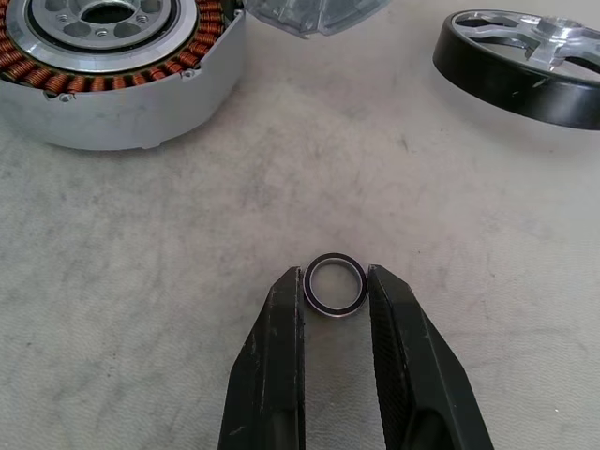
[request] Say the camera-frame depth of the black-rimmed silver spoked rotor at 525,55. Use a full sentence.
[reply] The distance between the lens and the black-rimmed silver spoked rotor at 525,55 is 156 mm.
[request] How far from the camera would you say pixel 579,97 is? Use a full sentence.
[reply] From where the picture was taken, pixel 579,97 is about 113 mm away.
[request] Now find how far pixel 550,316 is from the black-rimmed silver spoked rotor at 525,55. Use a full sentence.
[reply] The black-rimmed silver spoked rotor at 525,55 and pixel 550,316 sit about 109 mm from each other.
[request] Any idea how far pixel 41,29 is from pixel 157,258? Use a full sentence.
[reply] Between pixel 41,29 and pixel 157,258, the distance is 78 mm.
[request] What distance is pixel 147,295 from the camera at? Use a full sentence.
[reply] The distance from the camera to pixel 147,295 comes out to 104 mm.
